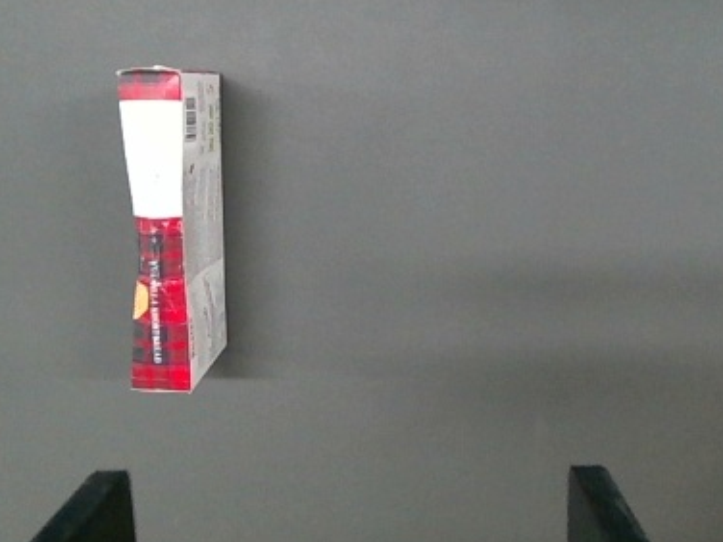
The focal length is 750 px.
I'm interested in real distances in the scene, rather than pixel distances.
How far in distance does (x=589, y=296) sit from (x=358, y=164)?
0.20 m

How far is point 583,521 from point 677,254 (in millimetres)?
452

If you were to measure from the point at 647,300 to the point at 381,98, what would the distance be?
0.801 ft

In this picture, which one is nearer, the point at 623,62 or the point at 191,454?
the point at 623,62

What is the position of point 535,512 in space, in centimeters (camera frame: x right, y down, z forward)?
(13.8, 19.1, 59.2)

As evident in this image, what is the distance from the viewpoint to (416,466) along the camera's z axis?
584 mm

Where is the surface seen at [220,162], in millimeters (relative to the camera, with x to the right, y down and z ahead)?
(-98, -76, 522)

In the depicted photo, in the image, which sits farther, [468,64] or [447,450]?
[447,450]

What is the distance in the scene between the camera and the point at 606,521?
11.7 cm

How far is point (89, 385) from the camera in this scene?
577 mm

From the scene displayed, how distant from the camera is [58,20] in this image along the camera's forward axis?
0.51m

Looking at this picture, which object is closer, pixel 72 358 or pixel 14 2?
pixel 14 2

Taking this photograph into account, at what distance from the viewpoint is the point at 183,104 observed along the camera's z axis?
428mm

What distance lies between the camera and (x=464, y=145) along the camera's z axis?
0.52 metres

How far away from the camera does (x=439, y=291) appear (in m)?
0.55

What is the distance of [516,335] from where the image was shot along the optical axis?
1.819ft

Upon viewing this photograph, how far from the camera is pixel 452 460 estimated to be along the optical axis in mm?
581

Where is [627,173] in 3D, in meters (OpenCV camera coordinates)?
(0.190, -0.069, 0.518)

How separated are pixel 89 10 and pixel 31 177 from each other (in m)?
0.12

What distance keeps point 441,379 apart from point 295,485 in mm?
143

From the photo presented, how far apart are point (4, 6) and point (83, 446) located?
33.0 cm
